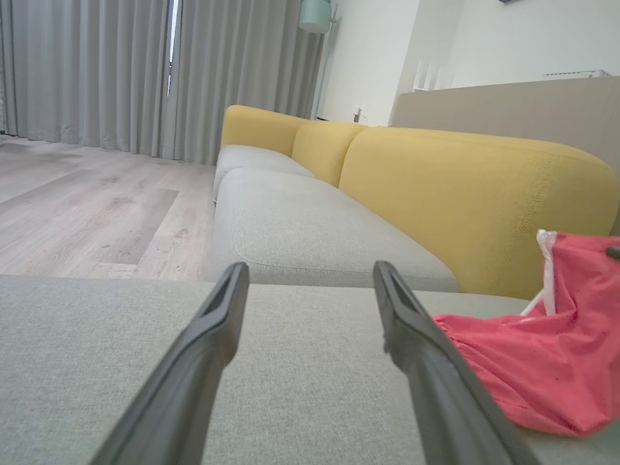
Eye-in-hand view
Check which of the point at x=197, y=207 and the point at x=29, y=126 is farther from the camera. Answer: the point at x=29, y=126
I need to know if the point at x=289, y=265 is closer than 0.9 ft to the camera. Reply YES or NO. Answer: NO
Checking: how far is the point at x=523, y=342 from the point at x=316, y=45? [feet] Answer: approximately 12.5 ft
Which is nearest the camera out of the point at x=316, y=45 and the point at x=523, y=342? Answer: the point at x=523, y=342
